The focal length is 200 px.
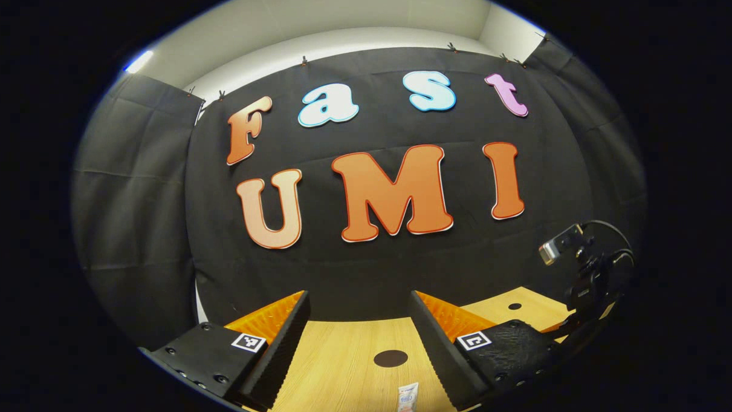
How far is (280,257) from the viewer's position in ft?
2.360

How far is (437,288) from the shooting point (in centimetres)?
65.2

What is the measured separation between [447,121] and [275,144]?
74.7 centimetres

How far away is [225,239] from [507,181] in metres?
1.333

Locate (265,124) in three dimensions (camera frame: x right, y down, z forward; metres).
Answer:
(-0.488, -0.461, 0.784)

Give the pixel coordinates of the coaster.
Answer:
(391, 358)

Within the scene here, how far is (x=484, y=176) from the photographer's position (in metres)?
0.646

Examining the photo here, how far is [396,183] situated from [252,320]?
650 mm

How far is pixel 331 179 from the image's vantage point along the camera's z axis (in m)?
0.714

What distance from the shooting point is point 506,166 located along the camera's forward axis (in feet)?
2.003

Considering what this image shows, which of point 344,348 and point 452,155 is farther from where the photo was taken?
point 452,155

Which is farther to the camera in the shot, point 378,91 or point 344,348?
point 378,91

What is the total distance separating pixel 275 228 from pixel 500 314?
3.267ft

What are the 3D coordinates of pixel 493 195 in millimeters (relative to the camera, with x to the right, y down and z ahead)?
(500, -48, 640)

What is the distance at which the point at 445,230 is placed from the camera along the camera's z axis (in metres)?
0.660

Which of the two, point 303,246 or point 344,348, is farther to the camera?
point 303,246

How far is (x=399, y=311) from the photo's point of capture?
67.8 cm

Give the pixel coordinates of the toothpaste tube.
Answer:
(407,401)

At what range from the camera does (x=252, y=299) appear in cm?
78.1
